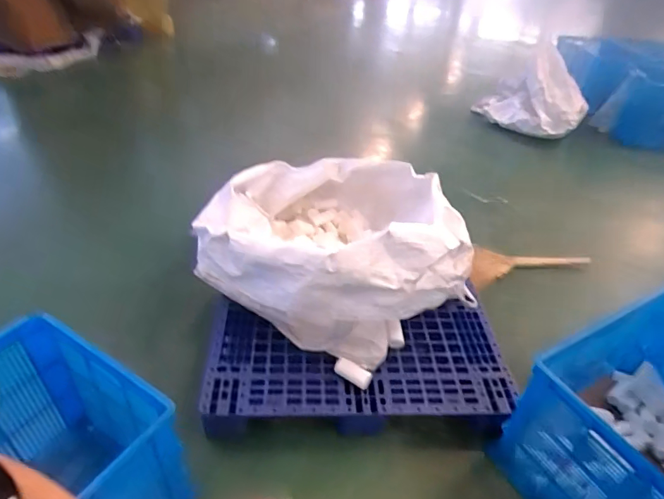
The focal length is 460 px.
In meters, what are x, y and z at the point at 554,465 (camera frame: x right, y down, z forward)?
(0.663, 0.642, 1.359)

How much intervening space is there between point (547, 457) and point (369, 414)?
0.54 meters

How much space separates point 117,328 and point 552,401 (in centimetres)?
232.5

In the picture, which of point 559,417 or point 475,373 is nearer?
point 559,417

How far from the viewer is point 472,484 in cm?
143.3

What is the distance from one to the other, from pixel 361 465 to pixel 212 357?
0.62 m

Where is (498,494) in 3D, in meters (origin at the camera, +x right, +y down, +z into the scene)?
(0.518, 0.760, 1.417)

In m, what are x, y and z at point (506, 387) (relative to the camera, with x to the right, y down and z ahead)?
(0.608, 0.480, 1.588)

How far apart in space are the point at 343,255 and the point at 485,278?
3.482 feet

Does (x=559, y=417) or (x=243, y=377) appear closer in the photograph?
(x=559, y=417)

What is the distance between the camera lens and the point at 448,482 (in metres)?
1.44

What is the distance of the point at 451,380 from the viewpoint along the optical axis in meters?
1.59

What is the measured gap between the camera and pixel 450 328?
177.8 cm

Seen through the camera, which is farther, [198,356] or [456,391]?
[198,356]

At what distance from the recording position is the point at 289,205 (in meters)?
2.13

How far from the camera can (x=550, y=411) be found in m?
1.33

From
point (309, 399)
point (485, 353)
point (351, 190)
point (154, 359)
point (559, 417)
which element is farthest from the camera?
point (154, 359)

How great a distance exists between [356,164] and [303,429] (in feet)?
3.71

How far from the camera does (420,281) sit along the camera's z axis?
1.47 m

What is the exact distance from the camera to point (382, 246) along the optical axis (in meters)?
1.43

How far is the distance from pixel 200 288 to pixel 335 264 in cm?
168.8

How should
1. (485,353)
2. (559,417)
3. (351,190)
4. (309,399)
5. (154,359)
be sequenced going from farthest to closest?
(154,359) > (351,190) > (485,353) > (309,399) > (559,417)

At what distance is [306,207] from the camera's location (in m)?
2.12
